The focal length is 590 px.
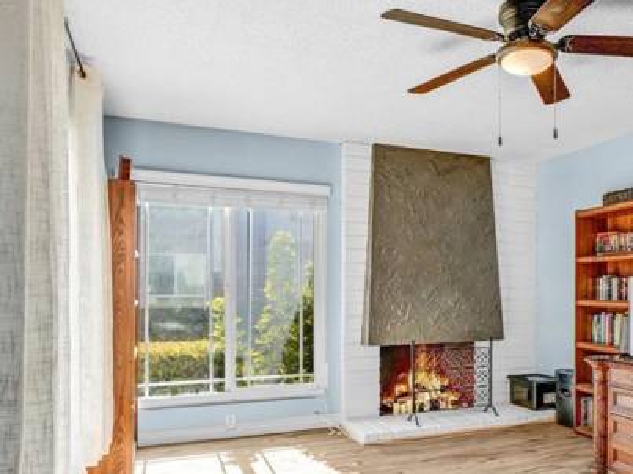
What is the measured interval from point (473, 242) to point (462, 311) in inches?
26.0

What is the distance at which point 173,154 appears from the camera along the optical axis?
4.98m

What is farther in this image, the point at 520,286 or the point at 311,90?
the point at 520,286

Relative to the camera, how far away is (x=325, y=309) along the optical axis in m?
5.25

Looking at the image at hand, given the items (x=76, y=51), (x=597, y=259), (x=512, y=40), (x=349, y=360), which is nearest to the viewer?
(x=512, y=40)

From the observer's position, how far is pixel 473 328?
5.24 m

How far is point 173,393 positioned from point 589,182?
3.89m

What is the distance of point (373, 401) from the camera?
5.06 meters

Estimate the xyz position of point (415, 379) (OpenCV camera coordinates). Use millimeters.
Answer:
(897, 1294, 5187)

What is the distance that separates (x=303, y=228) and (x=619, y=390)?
9.73 ft

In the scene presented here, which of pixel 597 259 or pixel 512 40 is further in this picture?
pixel 597 259

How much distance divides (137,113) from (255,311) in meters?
1.73

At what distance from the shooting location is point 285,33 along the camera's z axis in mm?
3070

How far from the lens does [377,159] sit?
204 inches

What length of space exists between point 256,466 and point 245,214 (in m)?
2.03

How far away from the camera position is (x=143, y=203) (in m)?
4.92

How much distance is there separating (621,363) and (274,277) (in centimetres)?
293

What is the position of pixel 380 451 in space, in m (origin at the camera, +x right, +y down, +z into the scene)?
(0.48, 1.62, 4.31)

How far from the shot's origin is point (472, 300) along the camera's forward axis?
528cm

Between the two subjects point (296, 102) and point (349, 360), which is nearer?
point (296, 102)

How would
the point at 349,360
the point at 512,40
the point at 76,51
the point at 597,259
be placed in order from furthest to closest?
the point at 349,360 > the point at 597,259 > the point at 76,51 > the point at 512,40

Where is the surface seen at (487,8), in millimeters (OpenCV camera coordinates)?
(767, -1013, 2612)

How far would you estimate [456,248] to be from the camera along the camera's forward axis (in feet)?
17.4
